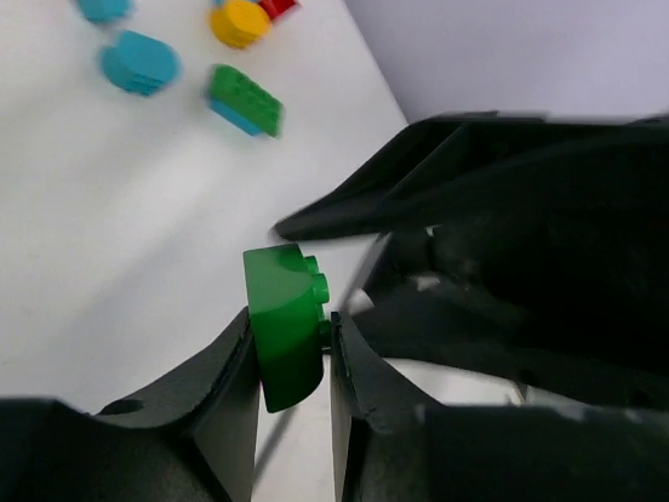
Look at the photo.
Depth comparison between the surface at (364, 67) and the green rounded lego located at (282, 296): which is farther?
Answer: the surface at (364, 67)
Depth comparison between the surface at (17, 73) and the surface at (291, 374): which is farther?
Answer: the surface at (17, 73)
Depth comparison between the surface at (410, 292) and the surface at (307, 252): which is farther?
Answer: the surface at (307, 252)
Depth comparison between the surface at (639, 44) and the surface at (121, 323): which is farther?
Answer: the surface at (639, 44)
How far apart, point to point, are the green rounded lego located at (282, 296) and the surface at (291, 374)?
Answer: 2.1cm
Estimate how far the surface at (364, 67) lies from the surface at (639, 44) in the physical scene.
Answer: 38.4cm
